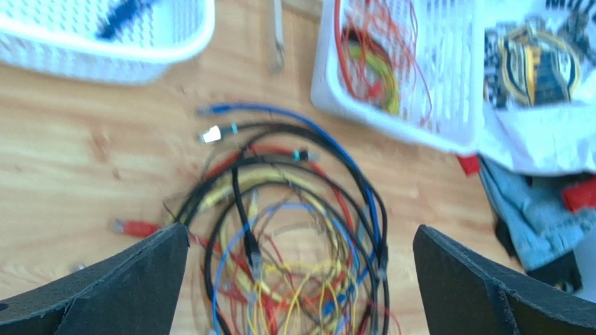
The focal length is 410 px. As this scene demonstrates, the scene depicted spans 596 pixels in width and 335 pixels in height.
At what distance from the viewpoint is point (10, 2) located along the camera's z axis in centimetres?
38.6

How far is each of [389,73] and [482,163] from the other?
10.10 inches

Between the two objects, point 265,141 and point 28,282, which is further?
point 265,141

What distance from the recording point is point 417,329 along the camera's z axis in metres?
0.50

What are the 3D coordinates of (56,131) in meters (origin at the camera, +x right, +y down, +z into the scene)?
(-0.218, -0.032, 0.367)

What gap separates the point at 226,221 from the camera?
0.42 metres

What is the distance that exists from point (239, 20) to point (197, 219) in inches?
11.35

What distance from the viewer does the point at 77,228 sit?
0.34 meters

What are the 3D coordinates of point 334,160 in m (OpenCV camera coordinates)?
(0.049, -0.009, 0.538)

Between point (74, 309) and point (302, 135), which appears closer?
point (74, 309)

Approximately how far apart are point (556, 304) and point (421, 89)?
62.0 cm

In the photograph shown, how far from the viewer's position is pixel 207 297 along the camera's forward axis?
0.38 metres

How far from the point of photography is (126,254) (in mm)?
111

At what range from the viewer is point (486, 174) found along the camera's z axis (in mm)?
712

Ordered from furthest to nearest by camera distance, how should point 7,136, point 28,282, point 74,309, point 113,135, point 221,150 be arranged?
point 221,150, point 113,135, point 7,136, point 28,282, point 74,309

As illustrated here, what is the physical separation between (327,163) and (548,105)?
382 mm

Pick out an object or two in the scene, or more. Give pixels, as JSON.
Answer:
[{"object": "cables", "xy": [291, 286]}]

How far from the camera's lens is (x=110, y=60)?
35.1 centimetres
